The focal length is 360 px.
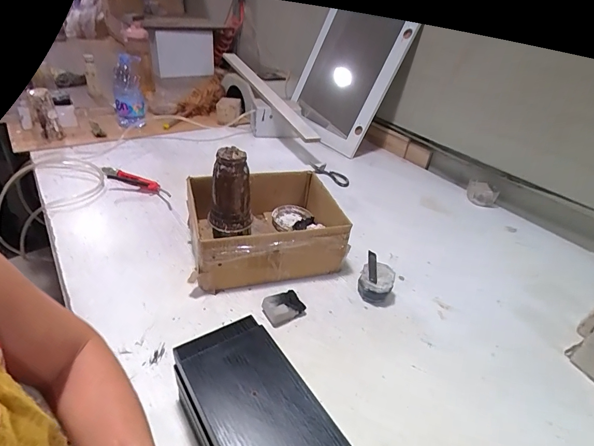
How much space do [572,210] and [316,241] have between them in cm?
93.9

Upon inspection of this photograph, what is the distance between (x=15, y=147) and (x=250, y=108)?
0.94m

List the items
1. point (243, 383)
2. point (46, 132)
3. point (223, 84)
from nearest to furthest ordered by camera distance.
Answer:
point (243, 383), point (46, 132), point (223, 84)

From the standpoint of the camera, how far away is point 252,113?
66.10 inches

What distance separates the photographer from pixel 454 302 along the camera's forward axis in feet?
2.51

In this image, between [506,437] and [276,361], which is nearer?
[276,361]

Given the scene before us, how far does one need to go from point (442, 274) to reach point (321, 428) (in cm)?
55.4

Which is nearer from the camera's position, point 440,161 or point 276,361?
point 276,361

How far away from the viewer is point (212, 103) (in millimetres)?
1860

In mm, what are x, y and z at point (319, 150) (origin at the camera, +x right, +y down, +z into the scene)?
(99, -315, 1573)

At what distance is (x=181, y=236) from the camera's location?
87.7 cm

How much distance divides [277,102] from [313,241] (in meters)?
1.05

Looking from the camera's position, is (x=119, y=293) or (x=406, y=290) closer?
(x=119, y=293)

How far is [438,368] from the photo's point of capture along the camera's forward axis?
62.6cm

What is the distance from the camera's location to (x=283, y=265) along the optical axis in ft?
2.45

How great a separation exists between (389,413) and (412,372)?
0.297 feet

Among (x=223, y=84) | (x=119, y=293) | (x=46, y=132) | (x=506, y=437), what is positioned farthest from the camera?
(x=223, y=84)

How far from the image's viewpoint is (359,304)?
0.74 meters

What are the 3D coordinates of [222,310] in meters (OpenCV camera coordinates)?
(-0.143, 0.167, 0.688)

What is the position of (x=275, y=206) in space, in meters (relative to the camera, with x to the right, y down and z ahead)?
(-0.059, -0.045, 0.966)

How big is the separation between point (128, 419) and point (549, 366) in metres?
0.71

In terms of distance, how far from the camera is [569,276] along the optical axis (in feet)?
3.18

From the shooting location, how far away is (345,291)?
765mm
